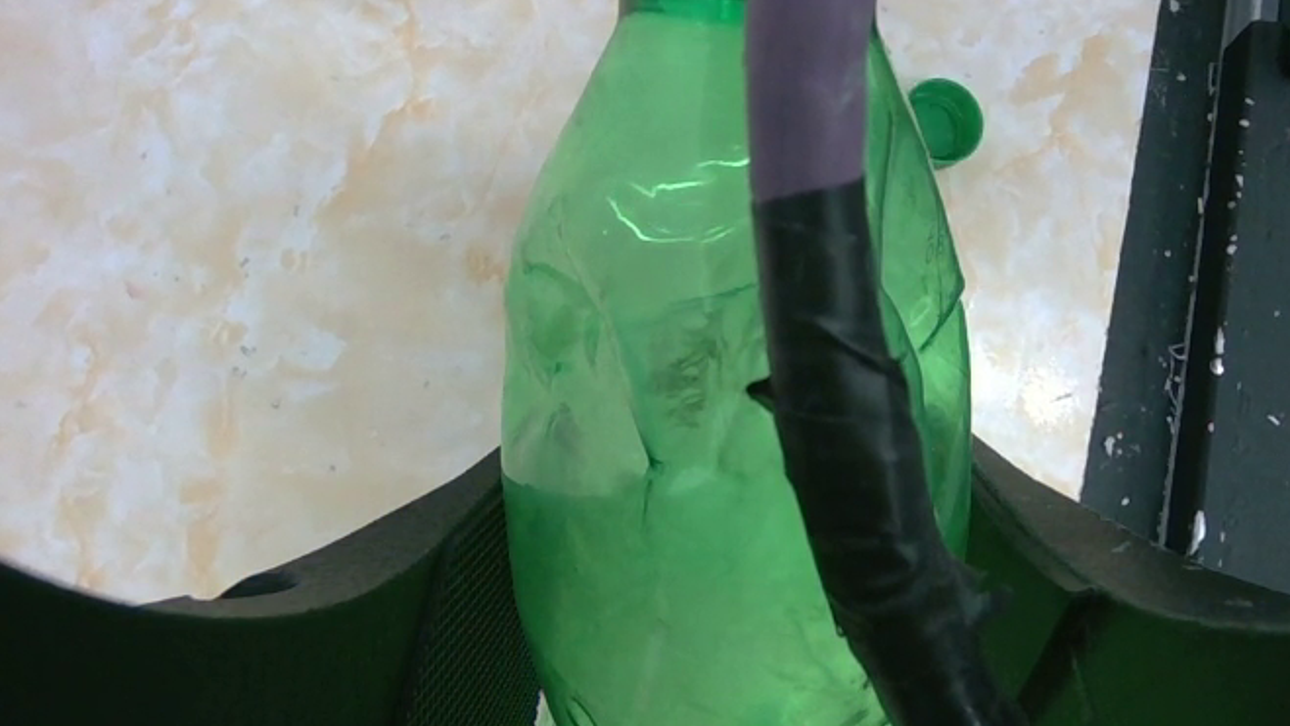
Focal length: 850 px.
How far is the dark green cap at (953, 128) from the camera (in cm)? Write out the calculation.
True span ≈ 3.0 cm
Endpoints: (933, 79), (966, 157)
Apparent span = sqrt((966 - 933)^2 + (157 - 79)^2) = 85 px
Distance = focal length * true span / apparent span = 850 * 3.0 / 85 = 30.0 cm
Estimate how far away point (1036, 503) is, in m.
0.10
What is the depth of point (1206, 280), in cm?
30.8
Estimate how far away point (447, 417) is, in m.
0.26
